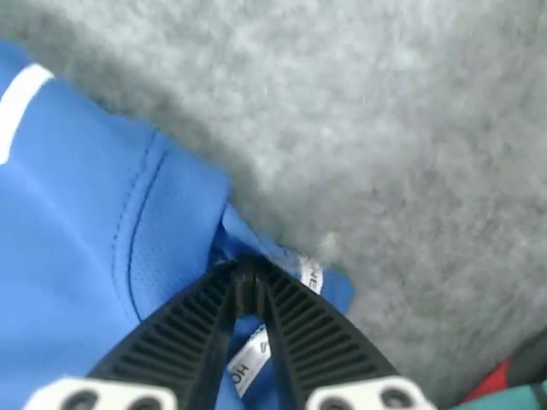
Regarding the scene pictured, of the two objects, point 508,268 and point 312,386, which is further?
point 508,268

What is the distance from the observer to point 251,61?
0.359 feet

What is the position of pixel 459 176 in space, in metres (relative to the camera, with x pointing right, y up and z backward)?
(0.059, 0.008, -0.122)

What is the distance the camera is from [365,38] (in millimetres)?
109

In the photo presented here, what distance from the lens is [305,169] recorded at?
0.119 m

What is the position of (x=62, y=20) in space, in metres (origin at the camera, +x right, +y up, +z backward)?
(-0.056, 0.049, -0.104)

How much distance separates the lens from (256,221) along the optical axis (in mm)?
123

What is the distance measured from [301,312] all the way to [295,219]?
0.102ft

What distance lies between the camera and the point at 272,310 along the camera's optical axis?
0.105 m

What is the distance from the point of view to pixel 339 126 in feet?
0.380

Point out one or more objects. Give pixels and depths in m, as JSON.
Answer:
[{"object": "white label", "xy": [252, 354], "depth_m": 0.124}]

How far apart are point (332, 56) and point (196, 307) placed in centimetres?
7.9

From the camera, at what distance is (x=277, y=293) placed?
11.1 cm

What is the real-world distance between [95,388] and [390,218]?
94 mm

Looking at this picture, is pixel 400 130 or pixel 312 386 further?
pixel 400 130

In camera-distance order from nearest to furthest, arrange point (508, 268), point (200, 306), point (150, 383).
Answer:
point (150, 383), point (200, 306), point (508, 268)

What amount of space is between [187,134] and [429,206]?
0.079 m

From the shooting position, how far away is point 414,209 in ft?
0.410
